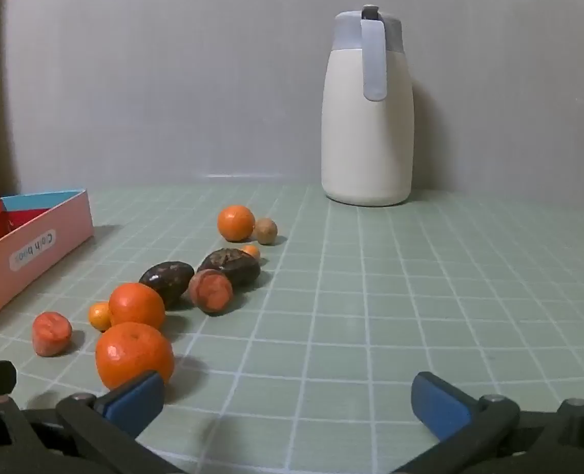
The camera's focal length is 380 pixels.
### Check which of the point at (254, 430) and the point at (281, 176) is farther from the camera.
the point at (281, 176)

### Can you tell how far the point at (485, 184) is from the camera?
60 cm

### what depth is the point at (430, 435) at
16 cm

